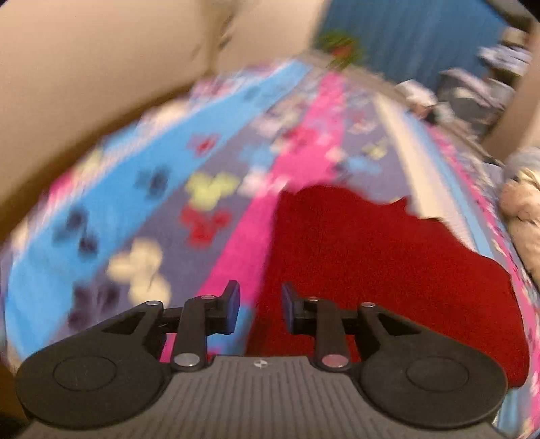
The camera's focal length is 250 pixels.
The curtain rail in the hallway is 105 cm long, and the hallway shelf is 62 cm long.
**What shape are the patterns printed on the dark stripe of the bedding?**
They look like simple flowers with rounded petals.

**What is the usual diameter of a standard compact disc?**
12 cm

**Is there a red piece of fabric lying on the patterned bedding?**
Yes

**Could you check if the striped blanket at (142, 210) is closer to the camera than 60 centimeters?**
Yes.

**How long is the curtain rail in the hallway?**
105 cm

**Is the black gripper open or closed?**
Open, at least partly

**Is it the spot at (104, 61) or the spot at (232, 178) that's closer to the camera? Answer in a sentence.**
The nearer one is the spot at (232, 178).

